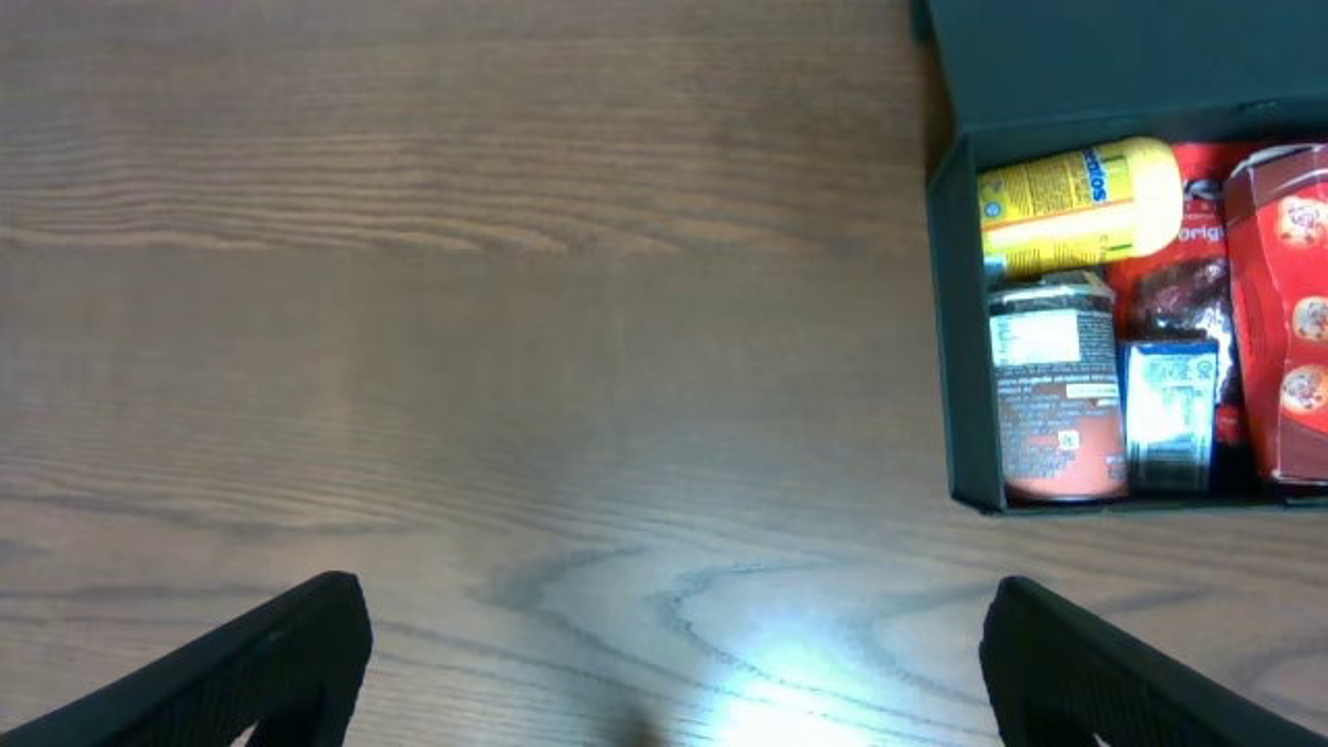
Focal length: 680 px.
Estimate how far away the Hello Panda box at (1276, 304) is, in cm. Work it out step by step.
Actual size ≈ 14.5 cm
Edges: (1276, 148), (1276, 480)
Size in pixels = 480 - 148 = 332 px
Distance = focal length · actual size / size in pixels = 680 · 14.5 / 332 = 29.7 cm
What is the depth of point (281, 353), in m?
0.46
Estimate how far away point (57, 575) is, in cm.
48.2
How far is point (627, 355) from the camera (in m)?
0.42
